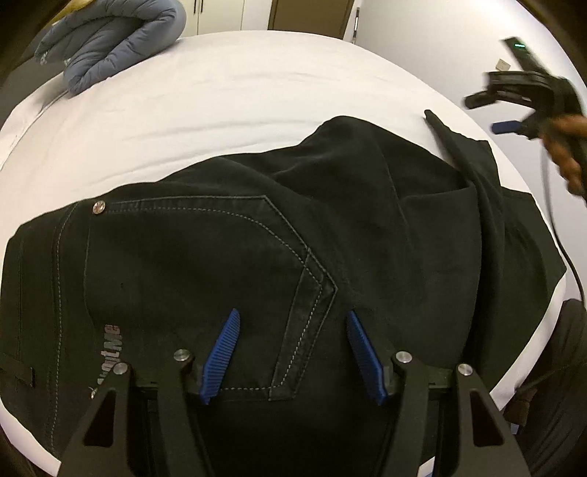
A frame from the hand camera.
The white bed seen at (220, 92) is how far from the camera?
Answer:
249 mm.
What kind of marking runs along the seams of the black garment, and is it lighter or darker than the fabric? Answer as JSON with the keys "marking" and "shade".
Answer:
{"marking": "stitching", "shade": "lighter"}
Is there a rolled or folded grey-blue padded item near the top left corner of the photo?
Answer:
Yes, there is.
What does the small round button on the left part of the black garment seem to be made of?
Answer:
Metal
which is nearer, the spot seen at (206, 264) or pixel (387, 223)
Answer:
The spot seen at (206, 264).
